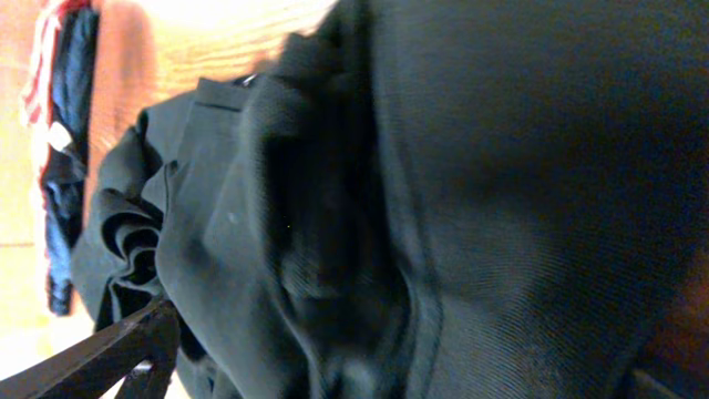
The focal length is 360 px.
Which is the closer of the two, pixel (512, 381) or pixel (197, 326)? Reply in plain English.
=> Pretty sure it's pixel (512, 381).
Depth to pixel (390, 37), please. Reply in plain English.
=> Roughly 0.120 metres from the viewpoint.
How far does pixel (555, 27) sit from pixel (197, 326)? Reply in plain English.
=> ~0.157 metres
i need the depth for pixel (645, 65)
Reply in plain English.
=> I'd say 0.081 metres.
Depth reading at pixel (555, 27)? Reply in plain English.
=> I'd estimate 0.093 metres.
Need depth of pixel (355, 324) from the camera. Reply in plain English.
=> Maybe 0.107 metres.
